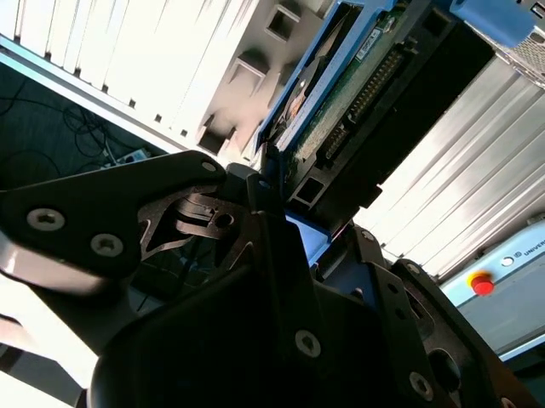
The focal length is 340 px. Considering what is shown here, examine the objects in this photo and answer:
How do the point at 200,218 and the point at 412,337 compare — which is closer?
the point at 412,337

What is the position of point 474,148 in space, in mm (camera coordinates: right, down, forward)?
(277, -74, 454)

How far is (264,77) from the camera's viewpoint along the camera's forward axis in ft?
1.266

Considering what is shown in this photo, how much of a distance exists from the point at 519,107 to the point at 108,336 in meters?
0.518

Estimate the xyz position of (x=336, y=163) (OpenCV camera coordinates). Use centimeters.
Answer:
(2.3, -1.4, 12.1)

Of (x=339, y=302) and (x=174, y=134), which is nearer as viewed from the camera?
(x=339, y=302)

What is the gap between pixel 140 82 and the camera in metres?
0.446

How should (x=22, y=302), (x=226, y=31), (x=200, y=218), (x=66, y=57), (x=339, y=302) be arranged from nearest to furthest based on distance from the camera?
(x=22, y=302) → (x=339, y=302) → (x=200, y=218) → (x=226, y=31) → (x=66, y=57)

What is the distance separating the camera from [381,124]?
0.111 m

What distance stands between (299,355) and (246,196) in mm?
59

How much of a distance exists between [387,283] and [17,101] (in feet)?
5.524

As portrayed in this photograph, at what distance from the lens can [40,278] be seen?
6.4 cm

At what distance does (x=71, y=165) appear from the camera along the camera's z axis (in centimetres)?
147.6

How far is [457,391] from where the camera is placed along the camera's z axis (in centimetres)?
9.1

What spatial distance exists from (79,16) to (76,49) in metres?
0.041

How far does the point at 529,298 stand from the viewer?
55.9 centimetres

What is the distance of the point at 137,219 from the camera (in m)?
0.078

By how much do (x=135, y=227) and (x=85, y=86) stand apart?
468 mm

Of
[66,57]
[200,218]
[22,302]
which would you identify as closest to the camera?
[22,302]

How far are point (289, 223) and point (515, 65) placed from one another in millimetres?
412

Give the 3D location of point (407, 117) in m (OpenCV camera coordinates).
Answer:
(0.044, -0.028, 0.109)

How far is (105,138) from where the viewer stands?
1.403 meters
